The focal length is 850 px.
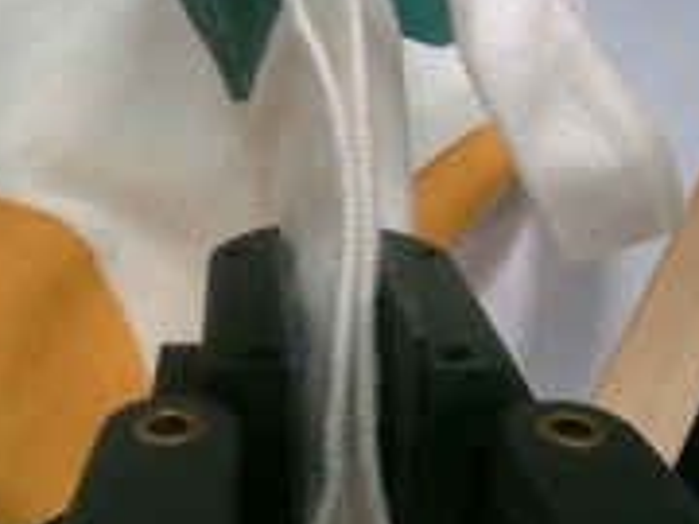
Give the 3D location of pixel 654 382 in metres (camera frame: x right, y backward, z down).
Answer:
(0.081, -0.234, 0.033)

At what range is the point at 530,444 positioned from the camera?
7.5 cm

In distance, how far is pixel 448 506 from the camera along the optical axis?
87 millimetres

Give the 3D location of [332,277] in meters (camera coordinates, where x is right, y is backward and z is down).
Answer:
(-0.002, -0.097, 0.002)

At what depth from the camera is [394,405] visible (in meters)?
0.090

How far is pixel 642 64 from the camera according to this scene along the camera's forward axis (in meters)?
0.266

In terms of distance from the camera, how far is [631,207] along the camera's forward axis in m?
0.199

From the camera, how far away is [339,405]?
0.090 metres

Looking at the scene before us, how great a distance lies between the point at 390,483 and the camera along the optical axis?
9.0 cm

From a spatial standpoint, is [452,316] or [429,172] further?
[429,172]

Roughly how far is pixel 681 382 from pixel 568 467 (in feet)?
0.589

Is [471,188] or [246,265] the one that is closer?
[246,265]

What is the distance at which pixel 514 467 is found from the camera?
7.4 centimetres

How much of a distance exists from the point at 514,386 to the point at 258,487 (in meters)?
0.028

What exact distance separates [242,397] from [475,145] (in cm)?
15.2

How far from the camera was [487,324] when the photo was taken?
3.62 inches

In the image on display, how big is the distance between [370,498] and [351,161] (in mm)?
38

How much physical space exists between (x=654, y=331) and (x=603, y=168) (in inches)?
2.67

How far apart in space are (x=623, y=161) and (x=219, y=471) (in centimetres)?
14.5

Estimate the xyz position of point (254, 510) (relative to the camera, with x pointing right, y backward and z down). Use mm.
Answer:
(-10, -84, 25)
